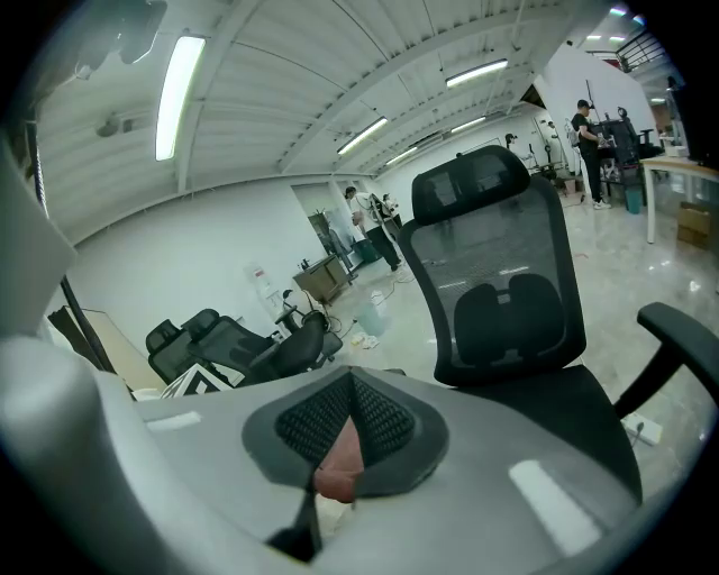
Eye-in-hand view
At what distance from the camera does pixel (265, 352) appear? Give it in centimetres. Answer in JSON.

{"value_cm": 86}

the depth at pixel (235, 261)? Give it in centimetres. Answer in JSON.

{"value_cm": 241}

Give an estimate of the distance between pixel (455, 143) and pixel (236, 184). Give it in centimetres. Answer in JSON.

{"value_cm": 597}

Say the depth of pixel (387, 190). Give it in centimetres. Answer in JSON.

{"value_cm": 553}

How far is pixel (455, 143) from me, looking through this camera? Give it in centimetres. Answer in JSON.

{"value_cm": 386}

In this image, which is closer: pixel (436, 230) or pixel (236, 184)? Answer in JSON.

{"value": "pixel (436, 230)"}

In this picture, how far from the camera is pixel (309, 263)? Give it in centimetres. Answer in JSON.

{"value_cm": 353}

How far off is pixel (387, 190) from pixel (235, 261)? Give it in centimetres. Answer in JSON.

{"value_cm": 527}

